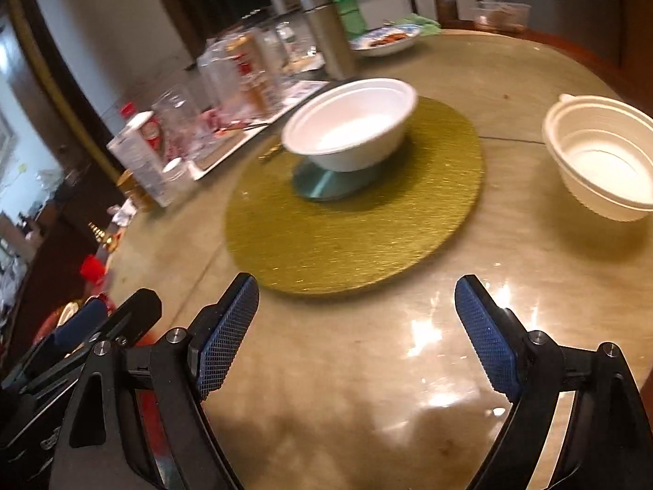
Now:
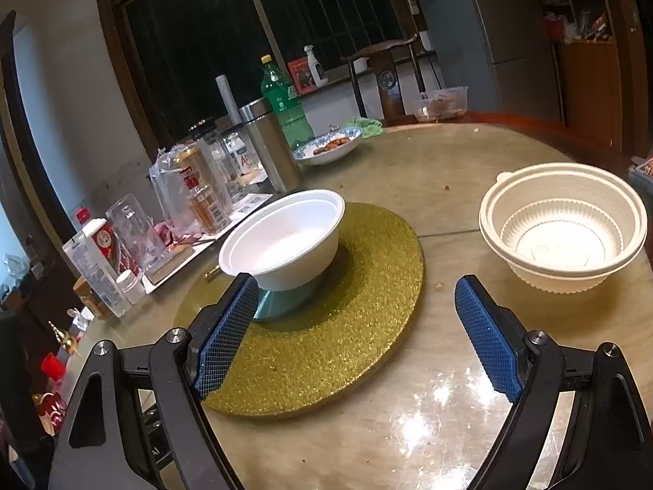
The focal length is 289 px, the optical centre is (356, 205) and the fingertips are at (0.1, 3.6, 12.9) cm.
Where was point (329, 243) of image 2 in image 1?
[397, 129]
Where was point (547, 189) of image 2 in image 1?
[603, 122]
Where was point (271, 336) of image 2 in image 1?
[333, 216]
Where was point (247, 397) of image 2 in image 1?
[305, 275]
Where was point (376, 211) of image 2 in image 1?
[439, 107]
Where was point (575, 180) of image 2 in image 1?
[628, 121]
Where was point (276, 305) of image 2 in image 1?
[339, 185]
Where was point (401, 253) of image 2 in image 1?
[462, 149]
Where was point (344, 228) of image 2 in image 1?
[406, 118]
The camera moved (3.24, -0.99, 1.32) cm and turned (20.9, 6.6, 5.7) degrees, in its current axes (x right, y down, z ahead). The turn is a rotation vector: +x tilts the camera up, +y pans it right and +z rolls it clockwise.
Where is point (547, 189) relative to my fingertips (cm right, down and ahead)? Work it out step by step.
Match in image 1: (603, 122)
Lens distortion: too large to triangulate
Depth by eye ≈ 23.1 cm
Right of the camera ≈ 18.2 cm
Down from the camera ≈ -1.5 cm
From the fingertips = (right, down, depth) - fingertips = (18.2, -1.5, 23.1) - (0.1, 3.6, 12.9) = (18.1, -5.1, 10.2) cm
Between the fingers? no
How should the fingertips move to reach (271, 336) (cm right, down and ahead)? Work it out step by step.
Match in image 1: (333, 216)
Lens distortion: too large to triangulate
Depth by eye ≈ 24.4 cm
Right of the camera ≈ -8.1 cm
Down from the camera ≈ 12.4 cm
From the fingertips = (right, down, depth) - fingertips = (-8.1, 12.4, 24.4) - (0.1, 3.6, 12.9) = (-8.2, 8.8, 11.5) cm
Between the fingers? no
